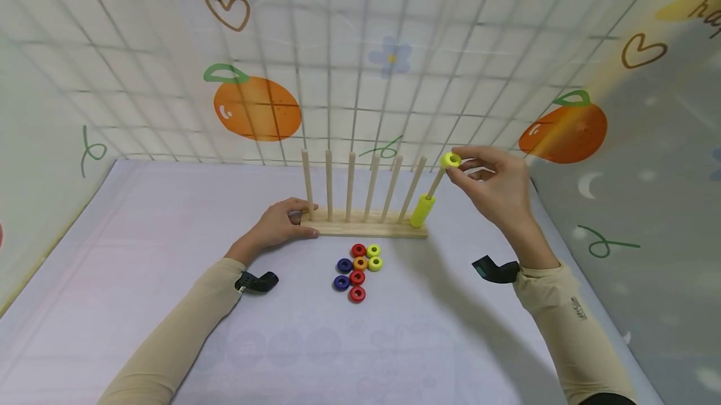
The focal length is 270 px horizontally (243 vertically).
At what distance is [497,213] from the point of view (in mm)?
328

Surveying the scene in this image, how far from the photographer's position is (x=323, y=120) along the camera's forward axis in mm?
540

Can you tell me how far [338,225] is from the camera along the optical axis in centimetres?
54.5

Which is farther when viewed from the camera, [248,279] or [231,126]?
[231,126]

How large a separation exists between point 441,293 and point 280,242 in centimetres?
31.0

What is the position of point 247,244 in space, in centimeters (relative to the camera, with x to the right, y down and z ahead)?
(-19.1, 7.9, 45.2)

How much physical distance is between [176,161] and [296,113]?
1.152 feet

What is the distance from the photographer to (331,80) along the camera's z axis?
46.0 centimetres

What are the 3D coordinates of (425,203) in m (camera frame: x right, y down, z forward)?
(0.118, 0.004, 0.501)

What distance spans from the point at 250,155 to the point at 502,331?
0.639 metres

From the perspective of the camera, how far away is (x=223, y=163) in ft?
2.157

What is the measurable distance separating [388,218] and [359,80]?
299mm

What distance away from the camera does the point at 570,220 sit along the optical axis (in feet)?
1.951

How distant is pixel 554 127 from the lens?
1.845 feet

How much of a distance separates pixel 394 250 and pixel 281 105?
0.377 metres

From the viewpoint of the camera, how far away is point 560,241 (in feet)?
1.993

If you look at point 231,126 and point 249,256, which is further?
point 231,126

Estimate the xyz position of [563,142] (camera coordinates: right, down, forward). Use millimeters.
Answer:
(431, -141, 578)

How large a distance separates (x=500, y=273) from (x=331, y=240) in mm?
307

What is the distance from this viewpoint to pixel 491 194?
0.329 m

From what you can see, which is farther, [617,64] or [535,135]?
[535,135]
